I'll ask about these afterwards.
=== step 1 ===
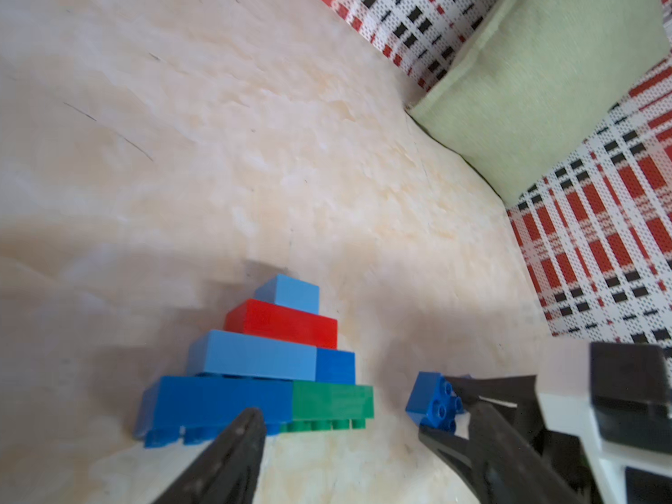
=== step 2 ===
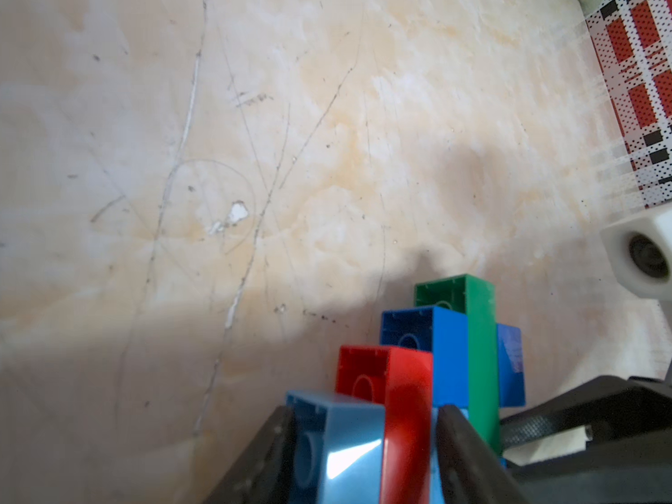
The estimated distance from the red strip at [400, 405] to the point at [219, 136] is 0.10 m.
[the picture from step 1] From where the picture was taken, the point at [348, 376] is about 0.20 m away.
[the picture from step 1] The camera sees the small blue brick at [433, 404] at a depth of 0.21 m.
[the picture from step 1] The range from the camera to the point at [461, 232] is 0.47 m.
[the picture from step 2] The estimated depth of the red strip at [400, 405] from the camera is 0.09 m.
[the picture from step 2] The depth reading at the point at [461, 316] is 0.11 m.
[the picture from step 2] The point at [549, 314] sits 0.21 m from the camera.
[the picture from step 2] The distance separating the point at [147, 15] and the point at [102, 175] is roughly 0.06 m.
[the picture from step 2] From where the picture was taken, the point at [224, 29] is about 0.12 m away.
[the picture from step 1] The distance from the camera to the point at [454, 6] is 0.51 m.
